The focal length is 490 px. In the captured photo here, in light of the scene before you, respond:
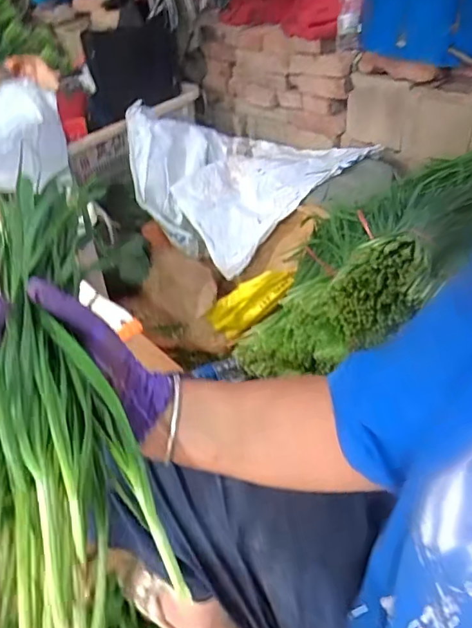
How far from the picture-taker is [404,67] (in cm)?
135.2

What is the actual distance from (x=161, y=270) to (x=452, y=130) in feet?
2.991

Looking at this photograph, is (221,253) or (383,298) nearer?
(383,298)

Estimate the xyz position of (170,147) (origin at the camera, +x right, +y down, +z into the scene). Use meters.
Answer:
(-0.195, -0.497, 1.463)

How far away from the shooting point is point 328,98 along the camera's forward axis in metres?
1.524

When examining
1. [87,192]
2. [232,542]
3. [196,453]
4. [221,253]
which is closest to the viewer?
[196,453]

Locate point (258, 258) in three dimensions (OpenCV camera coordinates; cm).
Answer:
(6.3, -15.5, 135.6)

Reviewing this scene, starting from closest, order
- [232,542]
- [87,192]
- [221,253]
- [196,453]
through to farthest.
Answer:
[196,453] < [232,542] < [221,253] < [87,192]

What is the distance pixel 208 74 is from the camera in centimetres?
180.3

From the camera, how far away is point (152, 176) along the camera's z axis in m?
1.444

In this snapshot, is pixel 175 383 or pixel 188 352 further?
pixel 188 352

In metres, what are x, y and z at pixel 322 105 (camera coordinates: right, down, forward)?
(0.279, -0.668, 1.552)

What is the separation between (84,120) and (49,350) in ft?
4.502

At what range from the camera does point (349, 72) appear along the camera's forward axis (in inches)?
57.42

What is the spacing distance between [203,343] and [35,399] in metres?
0.929

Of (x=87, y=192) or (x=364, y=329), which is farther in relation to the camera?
(x=87, y=192)

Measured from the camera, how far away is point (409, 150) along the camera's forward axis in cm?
141.9

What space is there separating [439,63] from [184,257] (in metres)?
0.874

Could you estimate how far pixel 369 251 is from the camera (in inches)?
25.66

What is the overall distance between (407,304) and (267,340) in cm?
26.4

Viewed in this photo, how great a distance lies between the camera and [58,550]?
0.251m

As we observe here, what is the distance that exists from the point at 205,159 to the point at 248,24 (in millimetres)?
562

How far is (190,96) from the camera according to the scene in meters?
1.726
